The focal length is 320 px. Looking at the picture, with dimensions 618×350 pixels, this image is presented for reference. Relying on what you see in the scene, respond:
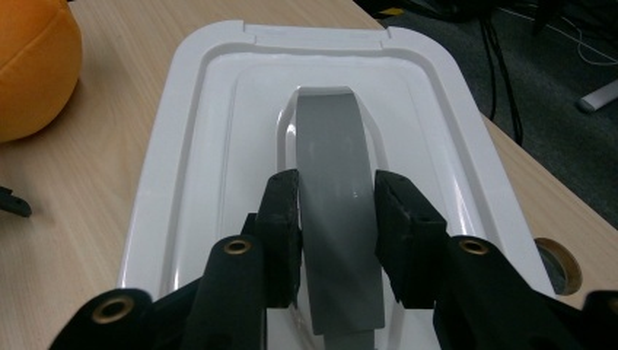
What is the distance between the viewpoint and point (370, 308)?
0.100 meters

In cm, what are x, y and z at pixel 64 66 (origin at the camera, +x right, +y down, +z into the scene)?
(-21.1, -9.4, 27.2)

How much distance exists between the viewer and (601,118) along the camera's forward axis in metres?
1.285

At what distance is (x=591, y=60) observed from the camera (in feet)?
4.824

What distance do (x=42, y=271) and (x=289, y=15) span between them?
1.245 ft

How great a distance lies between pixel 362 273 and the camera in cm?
9.8

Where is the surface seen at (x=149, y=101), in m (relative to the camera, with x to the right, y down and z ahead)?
(-0.164, -0.076, 0.325)

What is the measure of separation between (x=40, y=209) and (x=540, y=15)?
1.747 meters

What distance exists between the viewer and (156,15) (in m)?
0.394

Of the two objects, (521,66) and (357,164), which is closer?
(357,164)

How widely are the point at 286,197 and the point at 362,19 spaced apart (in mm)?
412

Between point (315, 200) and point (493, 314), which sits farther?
point (315, 200)

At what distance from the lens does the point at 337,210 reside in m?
0.101

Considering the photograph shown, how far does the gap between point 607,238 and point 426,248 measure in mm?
334

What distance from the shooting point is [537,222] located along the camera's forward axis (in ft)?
0.967

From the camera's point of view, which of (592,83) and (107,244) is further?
(592,83)

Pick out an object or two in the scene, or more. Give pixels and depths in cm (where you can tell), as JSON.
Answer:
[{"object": "grey arched handle", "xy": [328, 131]}, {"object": "lid", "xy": [197, 146]}, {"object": "plush toy", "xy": [29, 66], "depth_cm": 24.3}]

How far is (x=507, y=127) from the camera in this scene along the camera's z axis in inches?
47.81
